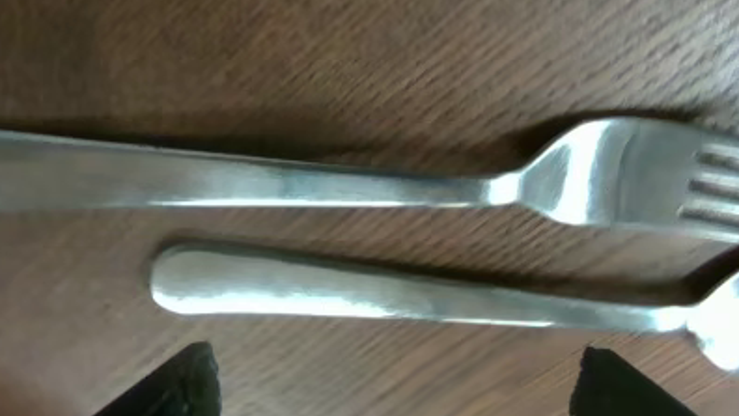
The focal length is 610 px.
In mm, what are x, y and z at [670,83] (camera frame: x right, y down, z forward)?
(62, -26, 120)

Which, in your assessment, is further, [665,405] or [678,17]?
[678,17]

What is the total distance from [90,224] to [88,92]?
3.0 cm

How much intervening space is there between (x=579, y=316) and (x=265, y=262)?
7.7 cm

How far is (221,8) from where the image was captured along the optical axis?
0.110m

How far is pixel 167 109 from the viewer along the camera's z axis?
0.390 feet

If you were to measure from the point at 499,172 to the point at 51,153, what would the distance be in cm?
9.2

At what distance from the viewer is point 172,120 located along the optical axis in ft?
0.395

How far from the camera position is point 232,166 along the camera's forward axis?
0.125 m

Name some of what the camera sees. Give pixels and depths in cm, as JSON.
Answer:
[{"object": "fork", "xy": [362, 176], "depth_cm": 12.7}]

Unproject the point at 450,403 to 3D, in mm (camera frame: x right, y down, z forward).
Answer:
(22, 51, 163)

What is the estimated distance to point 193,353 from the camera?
9.0 centimetres

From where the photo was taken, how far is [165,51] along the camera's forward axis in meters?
0.113

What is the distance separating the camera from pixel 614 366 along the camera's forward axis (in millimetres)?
84

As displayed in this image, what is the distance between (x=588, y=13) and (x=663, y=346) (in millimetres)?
92

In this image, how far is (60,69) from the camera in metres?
0.114

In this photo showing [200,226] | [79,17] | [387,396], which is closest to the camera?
[79,17]

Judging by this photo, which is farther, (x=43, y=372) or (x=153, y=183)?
(x=43, y=372)
